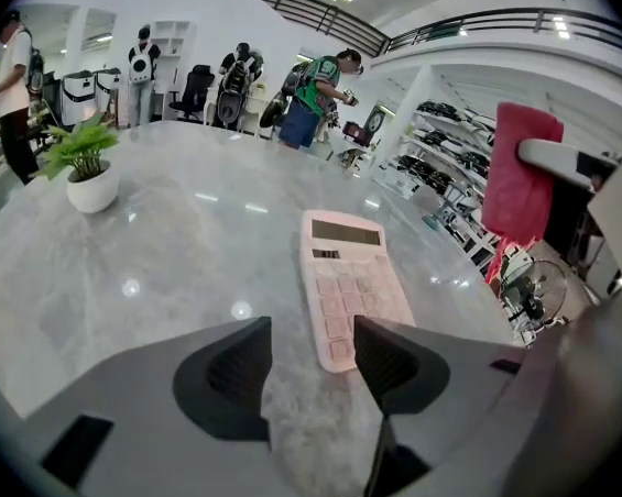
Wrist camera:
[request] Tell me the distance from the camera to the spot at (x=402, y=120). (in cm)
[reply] 190 centimeters
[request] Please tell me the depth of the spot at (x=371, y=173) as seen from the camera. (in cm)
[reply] 244 centimeters
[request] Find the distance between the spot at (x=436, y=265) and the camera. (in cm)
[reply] 32 centimeters
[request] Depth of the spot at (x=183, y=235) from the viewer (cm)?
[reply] 14 centimeters
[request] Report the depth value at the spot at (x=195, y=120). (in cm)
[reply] 214 centimeters
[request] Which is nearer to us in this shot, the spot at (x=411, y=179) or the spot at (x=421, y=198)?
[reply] The spot at (x=421, y=198)
